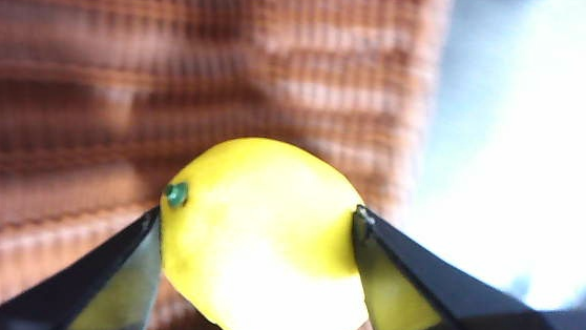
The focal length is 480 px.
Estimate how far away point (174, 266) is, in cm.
12.1
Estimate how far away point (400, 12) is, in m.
0.154
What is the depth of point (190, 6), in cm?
16.0
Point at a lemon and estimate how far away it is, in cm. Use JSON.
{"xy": [257, 211], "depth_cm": 12.0}
